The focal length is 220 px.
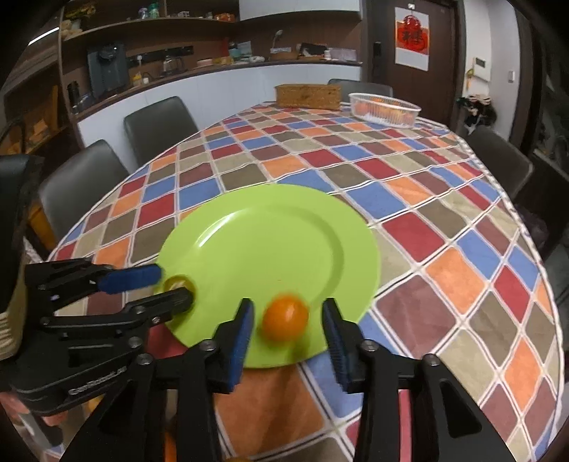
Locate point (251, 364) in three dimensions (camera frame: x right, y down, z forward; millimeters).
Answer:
(-24, 80, 129)

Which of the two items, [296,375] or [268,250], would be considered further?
[268,250]

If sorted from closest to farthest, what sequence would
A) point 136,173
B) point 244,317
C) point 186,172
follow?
point 244,317
point 186,172
point 136,173

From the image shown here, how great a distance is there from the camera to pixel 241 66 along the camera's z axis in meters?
1.276

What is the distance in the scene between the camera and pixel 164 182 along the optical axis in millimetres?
362

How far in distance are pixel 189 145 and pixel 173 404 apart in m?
0.579

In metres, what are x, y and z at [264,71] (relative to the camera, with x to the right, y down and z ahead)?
(-0.207, -1.493, 1.453)

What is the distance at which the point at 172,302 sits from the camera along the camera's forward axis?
12.4cm

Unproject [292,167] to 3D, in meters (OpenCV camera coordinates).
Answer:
(0.007, -0.131, 0.354)

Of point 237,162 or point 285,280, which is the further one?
point 237,162

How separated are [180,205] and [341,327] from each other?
297mm

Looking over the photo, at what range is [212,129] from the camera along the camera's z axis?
0.602 meters

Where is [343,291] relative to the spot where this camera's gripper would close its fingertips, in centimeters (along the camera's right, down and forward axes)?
(4.4, 0.2, 4.2)

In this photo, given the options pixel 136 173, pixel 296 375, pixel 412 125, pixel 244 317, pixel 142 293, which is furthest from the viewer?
pixel 412 125

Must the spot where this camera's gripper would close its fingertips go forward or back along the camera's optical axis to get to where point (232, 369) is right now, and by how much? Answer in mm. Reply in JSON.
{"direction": "back", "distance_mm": 61}

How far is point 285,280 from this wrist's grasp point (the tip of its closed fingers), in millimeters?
66

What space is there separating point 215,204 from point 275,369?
0.657 ft

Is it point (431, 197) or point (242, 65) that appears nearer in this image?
point (431, 197)

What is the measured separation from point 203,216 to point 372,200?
22.1 cm

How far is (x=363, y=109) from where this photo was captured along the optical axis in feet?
1.952

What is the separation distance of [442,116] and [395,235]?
7.510 ft

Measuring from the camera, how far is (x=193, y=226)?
23.6 centimetres

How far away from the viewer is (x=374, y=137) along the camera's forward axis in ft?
1.562

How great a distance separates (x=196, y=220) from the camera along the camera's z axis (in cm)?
24.2

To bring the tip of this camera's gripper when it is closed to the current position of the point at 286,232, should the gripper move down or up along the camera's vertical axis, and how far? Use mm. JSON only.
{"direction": "up", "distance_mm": 50}

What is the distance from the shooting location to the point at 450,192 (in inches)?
11.78

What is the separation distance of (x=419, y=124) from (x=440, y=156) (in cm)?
36.0
